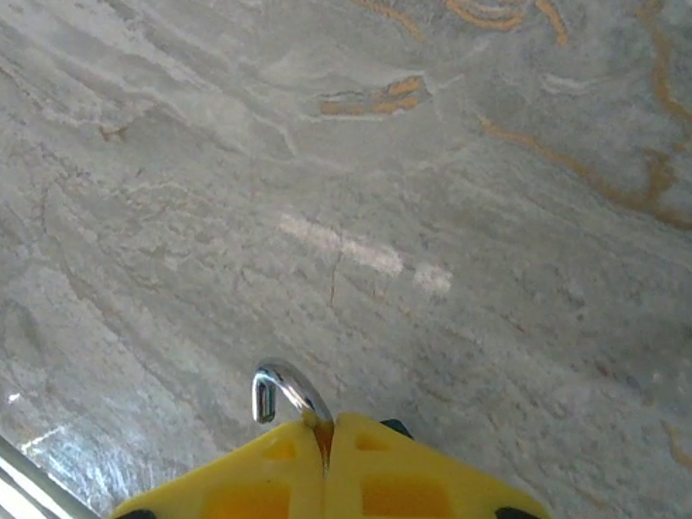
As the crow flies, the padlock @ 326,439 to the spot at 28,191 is 149mm.
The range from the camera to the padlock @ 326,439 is 84mm.
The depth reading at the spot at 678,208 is 90mm.
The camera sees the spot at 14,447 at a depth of 250mm.
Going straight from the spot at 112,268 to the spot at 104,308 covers 17mm.
